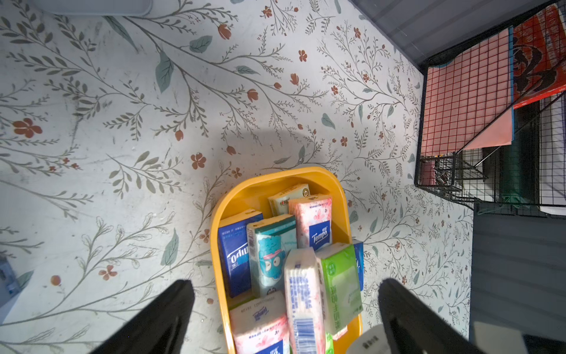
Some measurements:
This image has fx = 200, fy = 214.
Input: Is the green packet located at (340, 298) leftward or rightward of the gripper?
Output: right
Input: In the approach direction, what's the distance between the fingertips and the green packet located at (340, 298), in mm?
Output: 65
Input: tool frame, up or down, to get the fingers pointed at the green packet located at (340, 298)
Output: down
